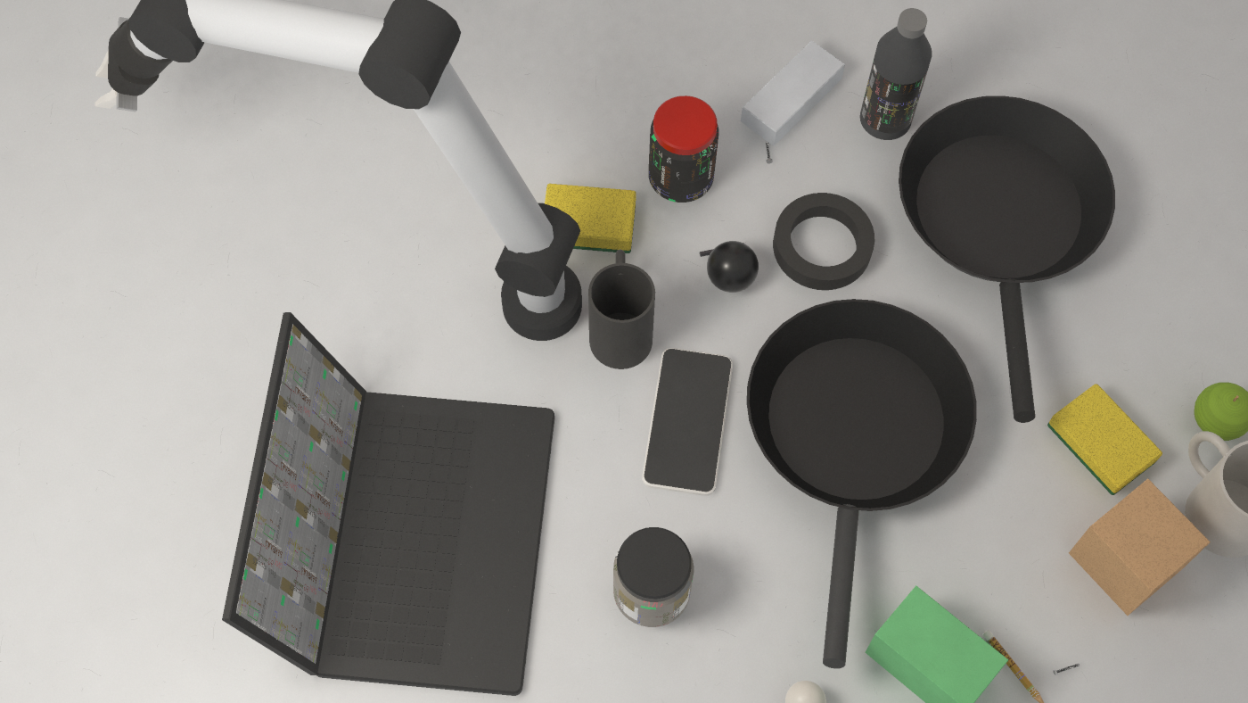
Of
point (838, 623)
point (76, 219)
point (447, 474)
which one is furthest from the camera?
point (76, 219)

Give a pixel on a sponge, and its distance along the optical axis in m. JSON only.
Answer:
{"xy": [597, 215], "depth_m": 1.833}

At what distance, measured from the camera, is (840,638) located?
1.593 metres

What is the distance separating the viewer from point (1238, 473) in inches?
67.62

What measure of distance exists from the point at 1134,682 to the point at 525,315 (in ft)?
2.383

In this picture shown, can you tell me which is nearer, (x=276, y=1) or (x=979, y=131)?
(x=276, y=1)

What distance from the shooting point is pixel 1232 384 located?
1736 mm

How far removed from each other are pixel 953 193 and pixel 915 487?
0.367 meters

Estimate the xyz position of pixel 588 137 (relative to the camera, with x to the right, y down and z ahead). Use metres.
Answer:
(-0.041, -0.246, 1.912)

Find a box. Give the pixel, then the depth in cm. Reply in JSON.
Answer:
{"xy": [1137, 546], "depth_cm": 162.1}

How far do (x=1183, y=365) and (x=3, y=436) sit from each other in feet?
4.148

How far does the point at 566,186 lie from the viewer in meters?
1.849

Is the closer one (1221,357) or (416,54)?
(416,54)

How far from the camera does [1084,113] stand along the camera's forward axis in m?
1.933

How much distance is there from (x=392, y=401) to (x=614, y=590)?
318mm

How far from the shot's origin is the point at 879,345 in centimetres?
179.9

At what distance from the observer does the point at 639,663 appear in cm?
165.3

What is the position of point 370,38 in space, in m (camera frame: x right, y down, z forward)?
(-0.220, -0.271, 1.437)

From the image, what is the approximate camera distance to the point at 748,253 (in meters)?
1.791
